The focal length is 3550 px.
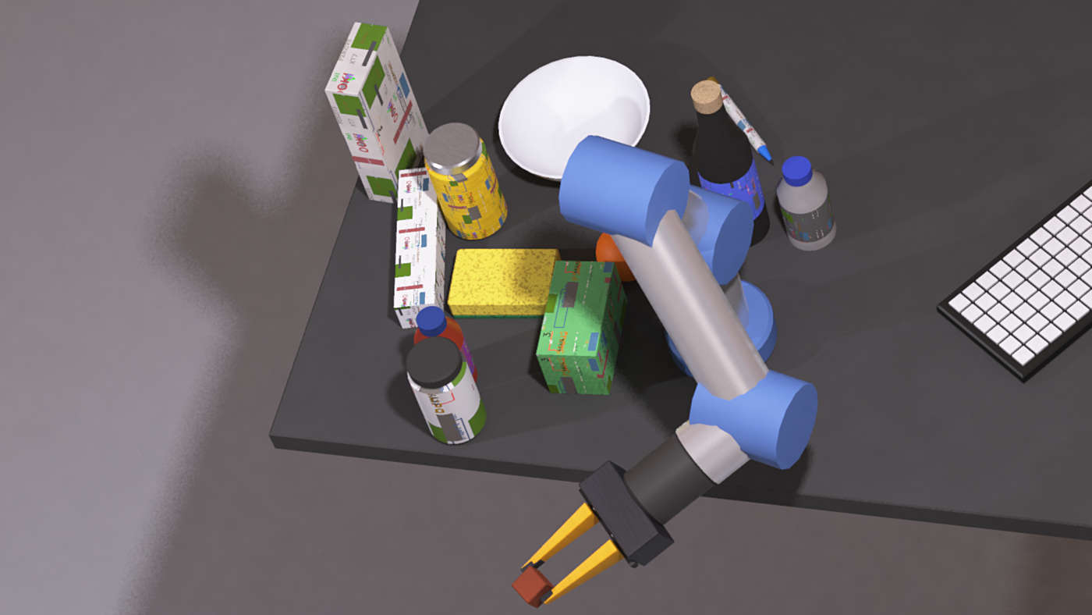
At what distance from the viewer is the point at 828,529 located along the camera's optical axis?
4658mm

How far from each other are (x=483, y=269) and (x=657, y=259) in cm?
45.5

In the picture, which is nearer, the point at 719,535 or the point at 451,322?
the point at 451,322

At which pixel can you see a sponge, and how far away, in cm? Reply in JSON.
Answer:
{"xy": [501, 282], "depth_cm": 376.3}

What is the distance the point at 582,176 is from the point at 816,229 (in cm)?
44.0

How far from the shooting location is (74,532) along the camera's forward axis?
4.906 m

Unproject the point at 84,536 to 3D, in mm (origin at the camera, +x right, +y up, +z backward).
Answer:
(-637, -316, -4899)

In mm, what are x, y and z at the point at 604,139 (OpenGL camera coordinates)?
(56, 160, -3382)

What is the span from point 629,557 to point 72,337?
1871 millimetres

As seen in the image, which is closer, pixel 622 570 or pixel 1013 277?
pixel 1013 277

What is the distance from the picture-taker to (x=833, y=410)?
3618 mm

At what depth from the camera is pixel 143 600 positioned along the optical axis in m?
4.817

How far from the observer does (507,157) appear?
12.786 ft

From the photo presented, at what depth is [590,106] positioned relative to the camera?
12.815 feet

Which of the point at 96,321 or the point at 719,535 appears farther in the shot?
the point at 96,321

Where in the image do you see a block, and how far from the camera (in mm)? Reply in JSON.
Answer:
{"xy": [532, 586], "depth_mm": 3446}

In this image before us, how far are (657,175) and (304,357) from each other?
2.035 feet

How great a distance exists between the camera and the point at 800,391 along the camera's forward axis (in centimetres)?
338.0

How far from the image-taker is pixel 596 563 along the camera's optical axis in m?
3.428
